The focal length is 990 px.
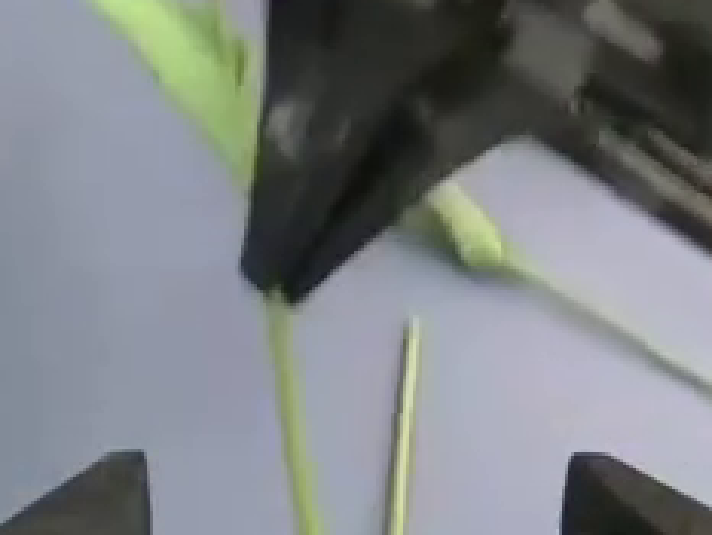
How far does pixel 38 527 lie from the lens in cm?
8.0

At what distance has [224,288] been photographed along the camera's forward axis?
1.119ft

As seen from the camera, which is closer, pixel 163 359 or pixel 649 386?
pixel 163 359

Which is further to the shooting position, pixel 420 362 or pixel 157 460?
pixel 420 362

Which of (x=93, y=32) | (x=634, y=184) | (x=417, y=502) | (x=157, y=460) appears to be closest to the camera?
(x=157, y=460)

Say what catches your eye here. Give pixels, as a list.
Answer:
- leaves [169, 56]

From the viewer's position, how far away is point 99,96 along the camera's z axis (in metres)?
0.363

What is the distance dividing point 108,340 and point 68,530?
22.2 cm

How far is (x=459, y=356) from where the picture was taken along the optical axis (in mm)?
402

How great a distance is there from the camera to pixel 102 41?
384 millimetres

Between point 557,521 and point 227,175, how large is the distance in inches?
7.15

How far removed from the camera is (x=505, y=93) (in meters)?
0.202

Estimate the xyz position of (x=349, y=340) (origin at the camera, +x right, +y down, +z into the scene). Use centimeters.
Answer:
(-0.3, 2.7, 36.6)

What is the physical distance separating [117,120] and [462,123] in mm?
190

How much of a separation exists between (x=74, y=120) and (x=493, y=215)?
8.65 inches

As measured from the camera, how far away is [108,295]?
0.306m

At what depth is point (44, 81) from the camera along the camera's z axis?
0.348 m

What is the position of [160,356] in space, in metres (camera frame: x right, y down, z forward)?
(-0.062, 0.028, 0.305)
